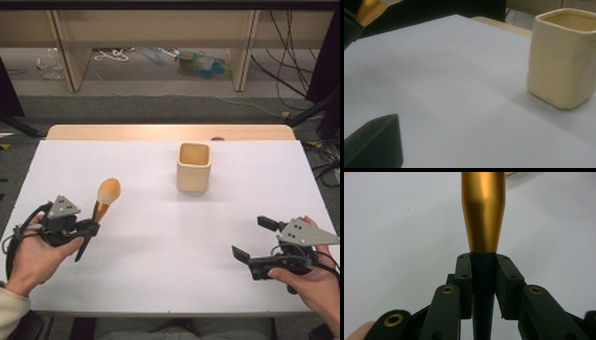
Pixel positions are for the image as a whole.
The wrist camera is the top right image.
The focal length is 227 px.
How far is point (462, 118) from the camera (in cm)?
30.1
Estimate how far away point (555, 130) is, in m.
0.281
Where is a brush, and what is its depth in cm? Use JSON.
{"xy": [370, 3], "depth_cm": 29.6}
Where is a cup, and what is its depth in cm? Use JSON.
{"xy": [571, 56], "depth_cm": 25.7}
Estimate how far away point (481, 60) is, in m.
0.436
